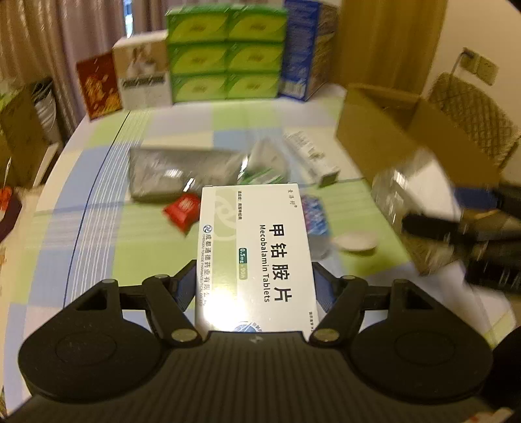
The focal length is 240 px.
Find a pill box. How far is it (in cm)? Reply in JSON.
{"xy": [257, 257], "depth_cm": 13.6}
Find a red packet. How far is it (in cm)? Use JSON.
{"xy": [182, 211], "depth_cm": 30.0}
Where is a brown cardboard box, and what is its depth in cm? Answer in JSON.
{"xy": [391, 130], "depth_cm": 29.6}
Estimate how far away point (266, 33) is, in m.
0.432
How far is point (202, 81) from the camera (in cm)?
50.1
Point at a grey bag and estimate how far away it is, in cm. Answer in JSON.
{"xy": [182, 172], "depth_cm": 31.4}
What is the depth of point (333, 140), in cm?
47.2
